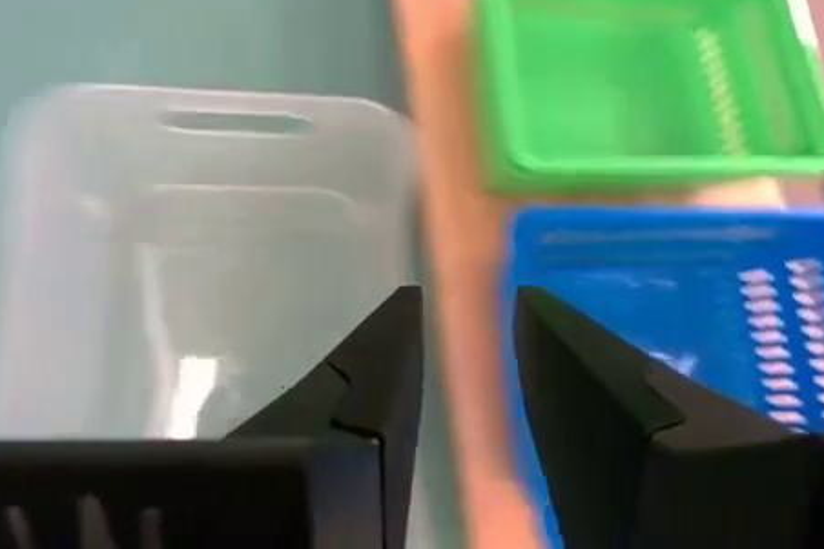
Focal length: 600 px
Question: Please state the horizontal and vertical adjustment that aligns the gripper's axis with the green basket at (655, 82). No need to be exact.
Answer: Right by 4in, up by 1in

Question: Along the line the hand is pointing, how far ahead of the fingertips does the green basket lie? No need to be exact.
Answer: 9in

